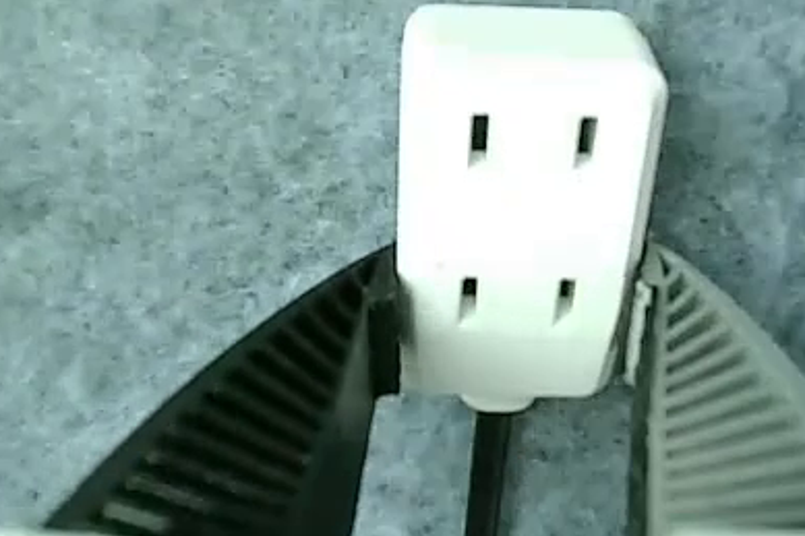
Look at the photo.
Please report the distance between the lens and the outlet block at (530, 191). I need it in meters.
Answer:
Depth: 0.110 meters.
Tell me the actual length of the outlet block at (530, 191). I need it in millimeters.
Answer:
Roughly 54 millimeters at its longest.
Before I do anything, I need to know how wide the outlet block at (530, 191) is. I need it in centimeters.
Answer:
3.0 centimeters wide.
